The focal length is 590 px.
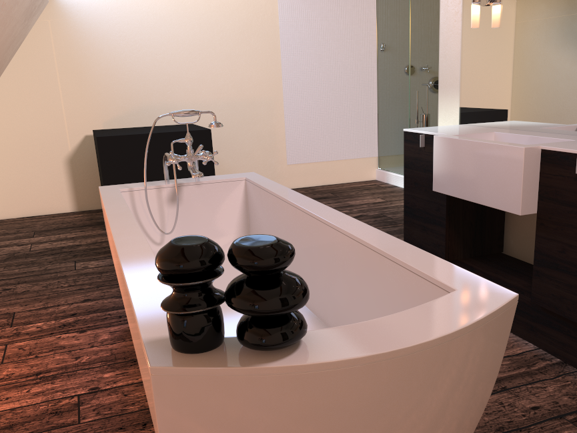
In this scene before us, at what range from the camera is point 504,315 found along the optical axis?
1258 millimetres

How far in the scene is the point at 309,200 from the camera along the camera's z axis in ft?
7.84

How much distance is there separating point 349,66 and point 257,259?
18.0 ft

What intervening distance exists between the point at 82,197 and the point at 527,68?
4.21 meters

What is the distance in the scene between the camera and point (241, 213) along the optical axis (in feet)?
9.98

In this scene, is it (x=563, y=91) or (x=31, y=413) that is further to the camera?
(x=563, y=91)

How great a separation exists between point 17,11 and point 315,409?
1.97 metres

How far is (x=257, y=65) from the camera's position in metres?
5.89

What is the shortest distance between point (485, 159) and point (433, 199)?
0.59 metres

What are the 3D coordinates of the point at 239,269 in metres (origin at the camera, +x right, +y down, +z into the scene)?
(-0.09, 0.09, 1.03)

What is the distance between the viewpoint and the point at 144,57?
5529mm

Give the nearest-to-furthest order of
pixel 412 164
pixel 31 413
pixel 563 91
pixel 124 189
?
pixel 31 413, pixel 563 91, pixel 124 189, pixel 412 164

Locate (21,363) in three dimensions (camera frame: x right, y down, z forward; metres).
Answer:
(-1.14, 0.63, 2.56)

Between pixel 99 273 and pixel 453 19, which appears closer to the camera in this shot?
pixel 453 19

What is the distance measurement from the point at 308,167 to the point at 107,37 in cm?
232

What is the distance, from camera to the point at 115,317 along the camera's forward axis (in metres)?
3.01

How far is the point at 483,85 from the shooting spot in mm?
3068

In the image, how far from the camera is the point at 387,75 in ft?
20.1

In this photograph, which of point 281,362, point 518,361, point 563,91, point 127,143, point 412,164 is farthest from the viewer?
point 127,143

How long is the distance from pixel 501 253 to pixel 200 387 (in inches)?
94.0

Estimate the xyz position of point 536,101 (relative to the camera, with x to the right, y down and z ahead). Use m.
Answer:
(1.16, -0.53, 2.73)

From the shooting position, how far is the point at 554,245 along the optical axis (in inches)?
88.1

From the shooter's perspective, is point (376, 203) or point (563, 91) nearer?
point (563, 91)
